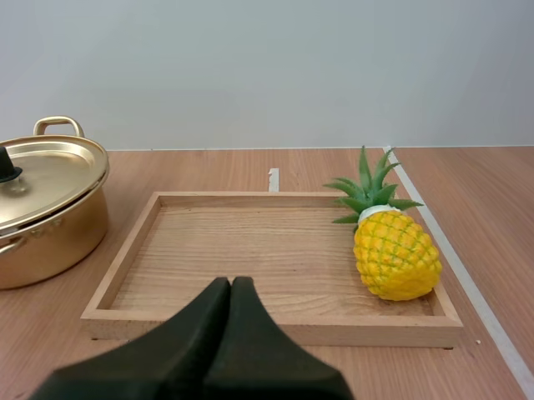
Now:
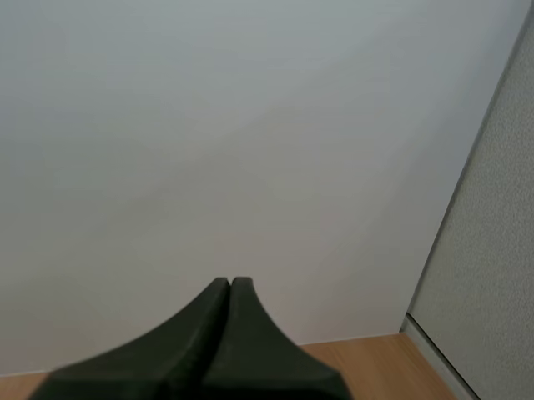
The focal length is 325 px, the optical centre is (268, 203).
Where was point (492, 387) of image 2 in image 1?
out of view
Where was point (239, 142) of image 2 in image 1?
out of view
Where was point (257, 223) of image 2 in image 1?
out of view
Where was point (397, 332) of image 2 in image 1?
out of view
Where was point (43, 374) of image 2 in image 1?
[150, 151]
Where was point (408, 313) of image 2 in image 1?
out of view
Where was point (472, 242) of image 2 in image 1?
out of view
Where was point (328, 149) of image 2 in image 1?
out of view
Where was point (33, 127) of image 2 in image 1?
out of view
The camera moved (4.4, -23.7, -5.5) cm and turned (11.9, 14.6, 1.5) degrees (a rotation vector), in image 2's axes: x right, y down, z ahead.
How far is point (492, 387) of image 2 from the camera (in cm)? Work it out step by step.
In image 1: out of view, so can't triangulate
Depth by eye ≈ 44.5 cm
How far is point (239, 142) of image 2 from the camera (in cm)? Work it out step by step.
In image 1: out of view, so can't triangulate
Depth by eye ≈ 38.6 cm
